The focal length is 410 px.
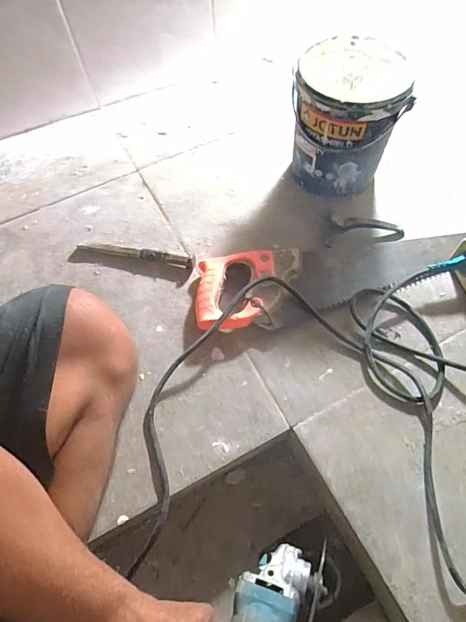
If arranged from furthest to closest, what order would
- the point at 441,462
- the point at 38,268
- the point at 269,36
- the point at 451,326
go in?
1. the point at 269,36
2. the point at 38,268
3. the point at 451,326
4. the point at 441,462

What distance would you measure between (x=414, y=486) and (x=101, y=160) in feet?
2.271

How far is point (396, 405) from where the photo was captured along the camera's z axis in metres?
0.503

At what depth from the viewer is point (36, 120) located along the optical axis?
2.502ft

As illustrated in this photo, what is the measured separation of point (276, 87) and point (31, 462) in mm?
863

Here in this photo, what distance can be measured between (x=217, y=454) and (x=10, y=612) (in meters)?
0.236

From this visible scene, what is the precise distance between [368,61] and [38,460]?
2.215ft

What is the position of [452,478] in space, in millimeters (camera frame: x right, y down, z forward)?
(248, 189, 457)

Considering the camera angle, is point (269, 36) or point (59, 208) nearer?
point (59, 208)

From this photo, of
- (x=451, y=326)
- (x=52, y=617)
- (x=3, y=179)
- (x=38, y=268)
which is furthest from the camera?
(x=3, y=179)

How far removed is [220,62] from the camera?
805 millimetres

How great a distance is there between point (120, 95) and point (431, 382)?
756 millimetres

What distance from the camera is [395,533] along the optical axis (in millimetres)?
433

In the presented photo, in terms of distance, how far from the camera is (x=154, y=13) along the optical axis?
31.76 inches

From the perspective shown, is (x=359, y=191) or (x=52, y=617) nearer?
(x=52, y=617)

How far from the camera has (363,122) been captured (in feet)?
1.742

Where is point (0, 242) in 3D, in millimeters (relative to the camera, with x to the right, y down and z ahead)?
(-368, -109, 641)

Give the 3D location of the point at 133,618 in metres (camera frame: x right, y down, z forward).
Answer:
(-0.081, 0.252, 0.331)

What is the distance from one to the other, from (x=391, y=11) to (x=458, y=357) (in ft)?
2.595

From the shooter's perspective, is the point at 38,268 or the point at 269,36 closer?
the point at 38,268

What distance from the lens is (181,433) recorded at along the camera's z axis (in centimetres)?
49.2

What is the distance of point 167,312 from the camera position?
0.571m

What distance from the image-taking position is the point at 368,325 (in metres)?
0.526
